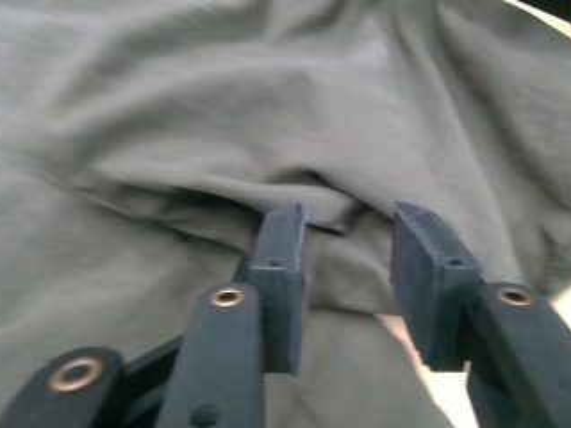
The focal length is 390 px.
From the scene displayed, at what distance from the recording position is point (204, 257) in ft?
0.53

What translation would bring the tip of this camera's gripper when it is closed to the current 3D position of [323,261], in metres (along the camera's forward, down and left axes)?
(0.046, 0.012, 0.001)

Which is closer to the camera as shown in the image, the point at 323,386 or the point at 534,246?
the point at 323,386

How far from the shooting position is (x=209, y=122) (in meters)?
0.19

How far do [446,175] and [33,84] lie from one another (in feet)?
0.66

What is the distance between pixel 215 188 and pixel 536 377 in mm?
134

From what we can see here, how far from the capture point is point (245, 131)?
0.19 m

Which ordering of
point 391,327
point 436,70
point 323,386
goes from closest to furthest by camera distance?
point 323,386
point 391,327
point 436,70

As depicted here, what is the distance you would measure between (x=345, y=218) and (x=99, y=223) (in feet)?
0.35

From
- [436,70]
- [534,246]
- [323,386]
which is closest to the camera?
[323,386]

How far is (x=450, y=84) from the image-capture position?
213 mm

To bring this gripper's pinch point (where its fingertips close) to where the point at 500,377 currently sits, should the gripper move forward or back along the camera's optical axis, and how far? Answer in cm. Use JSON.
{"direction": "back", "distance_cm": 5.1}

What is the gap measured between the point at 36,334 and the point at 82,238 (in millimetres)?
46

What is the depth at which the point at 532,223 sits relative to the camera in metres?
0.18

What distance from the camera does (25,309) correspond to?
5.43 inches

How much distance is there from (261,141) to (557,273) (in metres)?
0.15

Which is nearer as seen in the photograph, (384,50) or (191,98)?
(191,98)

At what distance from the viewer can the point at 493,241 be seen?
161mm

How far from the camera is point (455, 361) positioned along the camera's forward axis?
77 millimetres

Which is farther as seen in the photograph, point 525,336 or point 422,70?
point 422,70

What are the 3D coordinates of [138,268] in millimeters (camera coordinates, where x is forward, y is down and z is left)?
(158, 22, 58)

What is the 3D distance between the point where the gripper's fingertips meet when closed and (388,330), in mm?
56

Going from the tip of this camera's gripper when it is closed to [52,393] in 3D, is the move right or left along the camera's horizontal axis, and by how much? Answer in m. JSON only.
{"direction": "left", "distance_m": 0.048}

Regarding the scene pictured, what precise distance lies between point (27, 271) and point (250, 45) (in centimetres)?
15.6

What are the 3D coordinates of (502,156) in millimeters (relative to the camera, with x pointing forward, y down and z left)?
(193, -30, -113)

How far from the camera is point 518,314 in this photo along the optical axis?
0.06m

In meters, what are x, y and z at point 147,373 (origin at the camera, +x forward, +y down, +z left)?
(0.066, 0.027, 0.023)
